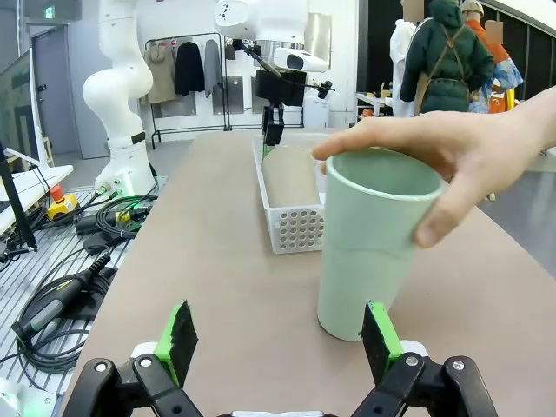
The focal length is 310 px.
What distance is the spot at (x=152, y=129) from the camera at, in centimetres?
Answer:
Roughly 389.0 cm.
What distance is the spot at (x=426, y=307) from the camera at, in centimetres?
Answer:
Roughly 30.7 cm.
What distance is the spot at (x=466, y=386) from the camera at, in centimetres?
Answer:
Roughly 7.3 cm.
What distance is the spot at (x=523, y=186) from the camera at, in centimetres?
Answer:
Roughly 275.9 cm.
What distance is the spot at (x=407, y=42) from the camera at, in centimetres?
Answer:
Roughly 177.3 cm.
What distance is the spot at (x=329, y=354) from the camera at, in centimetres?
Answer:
Roughly 26.4 cm.
